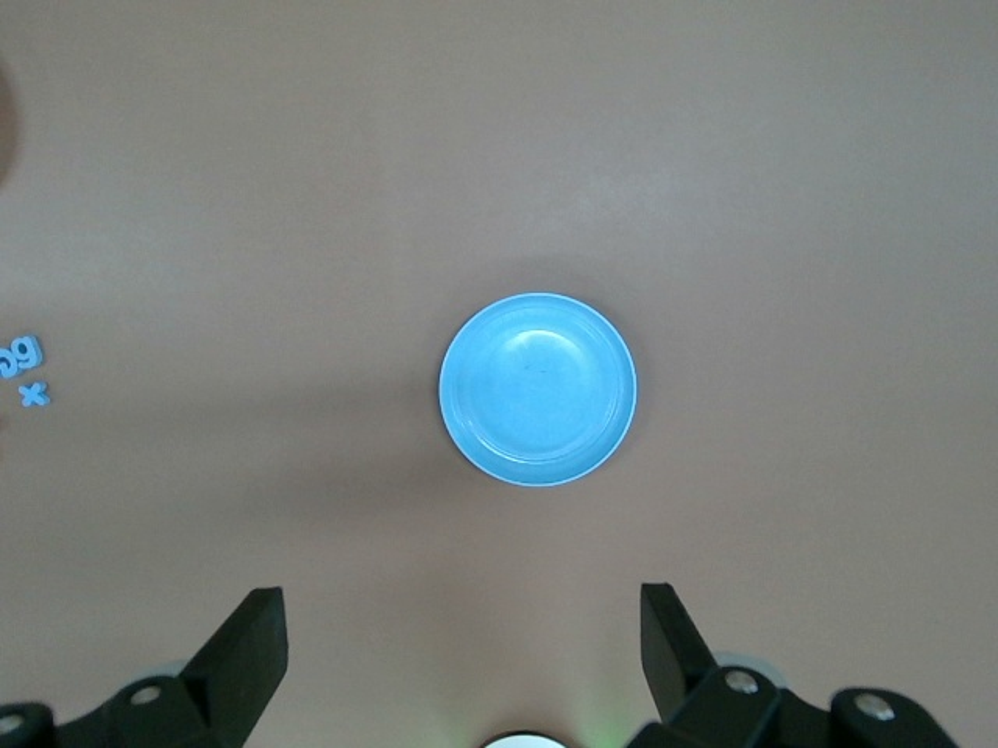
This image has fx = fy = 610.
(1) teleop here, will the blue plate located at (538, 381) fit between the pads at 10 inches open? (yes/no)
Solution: Yes.
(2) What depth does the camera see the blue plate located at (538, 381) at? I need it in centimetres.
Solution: 62.0 centimetres.
